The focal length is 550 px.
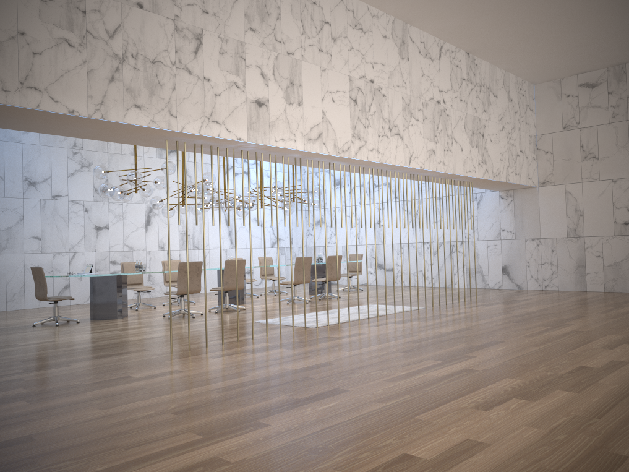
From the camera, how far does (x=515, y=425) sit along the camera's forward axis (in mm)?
3412

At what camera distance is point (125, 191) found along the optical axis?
999 cm

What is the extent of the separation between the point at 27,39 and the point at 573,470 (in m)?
5.40

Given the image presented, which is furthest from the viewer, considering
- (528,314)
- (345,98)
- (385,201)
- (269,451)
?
(385,201)

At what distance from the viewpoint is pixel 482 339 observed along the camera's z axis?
21.6 feet

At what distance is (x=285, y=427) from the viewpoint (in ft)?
11.5

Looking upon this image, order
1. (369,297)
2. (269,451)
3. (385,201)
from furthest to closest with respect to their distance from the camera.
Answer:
1. (385,201)
2. (369,297)
3. (269,451)

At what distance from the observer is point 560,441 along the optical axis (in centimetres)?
311

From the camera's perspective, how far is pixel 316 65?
7790mm

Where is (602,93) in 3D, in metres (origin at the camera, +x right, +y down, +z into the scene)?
(6.45, -3.19, 12.29)

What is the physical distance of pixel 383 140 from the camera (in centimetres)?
884

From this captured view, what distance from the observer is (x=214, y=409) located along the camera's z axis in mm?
3951

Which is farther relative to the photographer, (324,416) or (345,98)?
(345,98)

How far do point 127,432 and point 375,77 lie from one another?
6.83m

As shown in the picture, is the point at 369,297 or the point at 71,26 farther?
the point at 369,297

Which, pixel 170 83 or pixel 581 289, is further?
pixel 581 289

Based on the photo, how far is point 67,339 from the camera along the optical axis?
7.59 meters

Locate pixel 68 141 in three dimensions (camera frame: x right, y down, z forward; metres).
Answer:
(-5.90, -2.27, 13.16)

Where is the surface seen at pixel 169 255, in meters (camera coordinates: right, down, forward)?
(-1.66, 0.23, 6.27)

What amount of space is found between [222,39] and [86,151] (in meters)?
8.20

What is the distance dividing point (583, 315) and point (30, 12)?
827cm

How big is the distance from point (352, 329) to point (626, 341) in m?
3.35

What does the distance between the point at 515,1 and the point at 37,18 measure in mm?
7064
